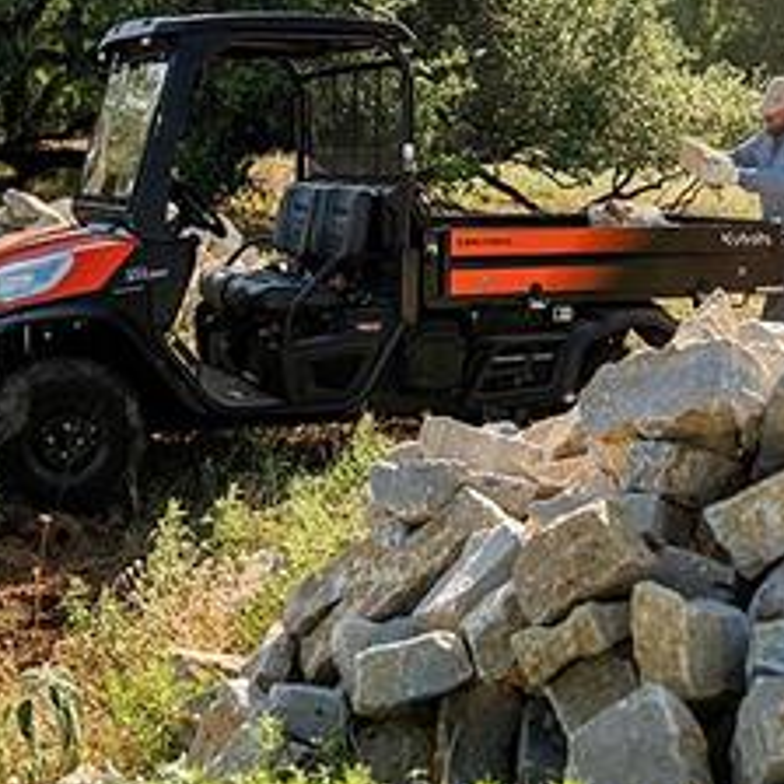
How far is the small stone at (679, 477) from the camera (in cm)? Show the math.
Edge pixels: (624, 457), (739, 481)
Real size ≈ 34.1 cm
Apparent size = √((739 - 624)² + (481 - 457)²) = 117 px
Focal length ≈ 1570 px
Depth = focal length · real size / apparent size = 1570 · 34.1 / 117 = 457.6 cm
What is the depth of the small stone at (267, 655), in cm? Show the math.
Edge pixels: (289, 632), (253, 684)
Real size ≈ 18.8 cm
Apparent size = √((289 - 253)² + (684 - 632)²) = 63 px
Depth = focal length · real size / apparent size = 1570 · 18.8 / 63 = 468.5 cm
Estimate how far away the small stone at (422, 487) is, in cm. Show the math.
Edge pixels: (368, 481), (464, 481)
Real size ≈ 30.5 cm
Apparent size = 464 - 368 = 96 px
Depth = focal length · real size / apparent size = 1570 · 30.5 / 96 = 498.8 cm
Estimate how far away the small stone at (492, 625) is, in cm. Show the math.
Edge pixels: (488, 592), (515, 680)
Real size ≈ 23.6 cm
Apparent size = √((515 - 488)² + (680 - 592)²) = 92 px
Depth = focal length · real size / apparent size = 1570 · 23.6 / 92 = 402.7 cm
